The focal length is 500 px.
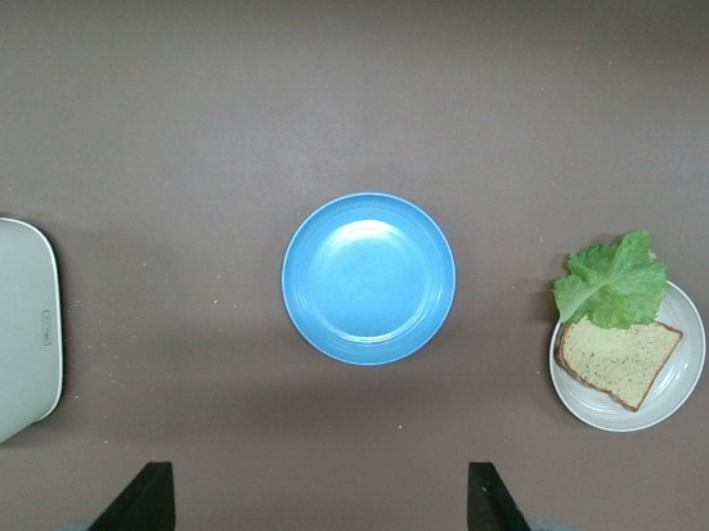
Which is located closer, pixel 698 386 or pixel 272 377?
pixel 272 377

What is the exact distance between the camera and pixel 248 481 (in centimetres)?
59.9

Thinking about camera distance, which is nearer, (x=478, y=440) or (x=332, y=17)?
(x=332, y=17)

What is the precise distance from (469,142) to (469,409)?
0.325 metres

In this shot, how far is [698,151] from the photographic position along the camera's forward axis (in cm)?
61.3

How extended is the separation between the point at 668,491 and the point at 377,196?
0.544 metres

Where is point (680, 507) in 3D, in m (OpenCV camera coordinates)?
(0.430, 0.320, 0.641)

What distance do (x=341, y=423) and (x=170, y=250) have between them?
29.0 centimetres

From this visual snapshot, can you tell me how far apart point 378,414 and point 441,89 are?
0.395 meters

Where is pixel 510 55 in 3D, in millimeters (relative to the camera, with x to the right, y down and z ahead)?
(182, -245, 589)

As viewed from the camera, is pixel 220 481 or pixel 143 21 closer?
pixel 143 21

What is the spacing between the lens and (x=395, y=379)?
1.982ft

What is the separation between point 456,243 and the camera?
0.599 metres

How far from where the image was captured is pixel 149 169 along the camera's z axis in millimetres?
569

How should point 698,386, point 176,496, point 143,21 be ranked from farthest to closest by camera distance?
point 698,386 > point 176,496 > point 143,21

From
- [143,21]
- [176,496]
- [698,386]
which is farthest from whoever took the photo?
[698,386]

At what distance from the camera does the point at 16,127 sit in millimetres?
555

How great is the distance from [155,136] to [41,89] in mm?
131

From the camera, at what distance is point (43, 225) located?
0.564 meters

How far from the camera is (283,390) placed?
0.595m

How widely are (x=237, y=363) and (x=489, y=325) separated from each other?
30.8 cm

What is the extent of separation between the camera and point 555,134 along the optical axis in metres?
0.599

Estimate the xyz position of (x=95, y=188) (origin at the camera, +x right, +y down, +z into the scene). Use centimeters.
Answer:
(-29.3, -8.7, 56.6)
